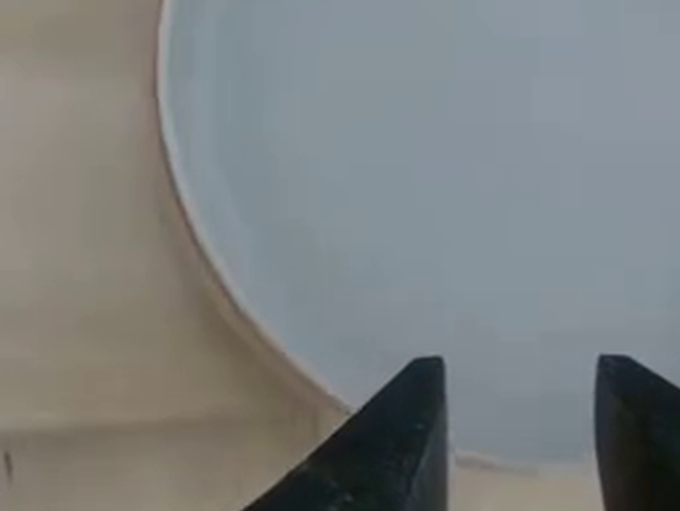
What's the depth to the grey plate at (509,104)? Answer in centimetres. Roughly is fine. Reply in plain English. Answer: The grey plate at (509,104) sits 23 cm from the camera.
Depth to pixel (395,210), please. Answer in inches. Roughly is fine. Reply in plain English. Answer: Pixel (395,210) has a depth from the camera of 9 in.
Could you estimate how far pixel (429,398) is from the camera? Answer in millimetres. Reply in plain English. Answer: In this image, the depth of pixel (429,398) is roughly 92 mm.
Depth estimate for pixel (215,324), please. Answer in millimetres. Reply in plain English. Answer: Pixel (215,324) has a depth from the camera of 223 mm.
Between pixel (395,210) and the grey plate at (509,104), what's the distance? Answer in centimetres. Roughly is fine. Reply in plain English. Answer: Going straight from pixel (395,210) to the grey plate at (509,104) covers 4 cm.
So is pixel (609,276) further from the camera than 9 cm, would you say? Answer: yes
